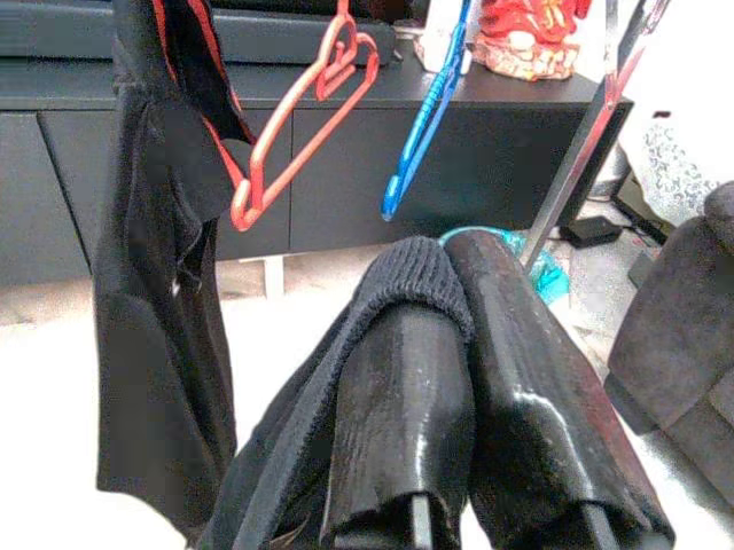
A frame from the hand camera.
distance camera to point (512, 41): 39.7 inches.
point (460, 347) camera distance: 2.5 inches.
more remote of point (506, 253) and point (509, 60): Point (509, 60).
point (54, 217)-to-point (681, 185) depth gap: 25.7 inches.
point (479, 316) distance from lens: 2.6 inches.
